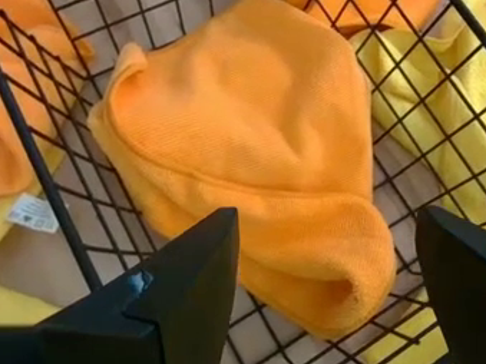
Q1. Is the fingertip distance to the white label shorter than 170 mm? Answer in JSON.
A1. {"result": false}

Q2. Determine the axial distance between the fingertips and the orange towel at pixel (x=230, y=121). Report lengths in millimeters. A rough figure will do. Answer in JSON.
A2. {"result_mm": 181}

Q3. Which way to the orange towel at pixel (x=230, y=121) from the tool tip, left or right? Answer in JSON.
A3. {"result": "left"}

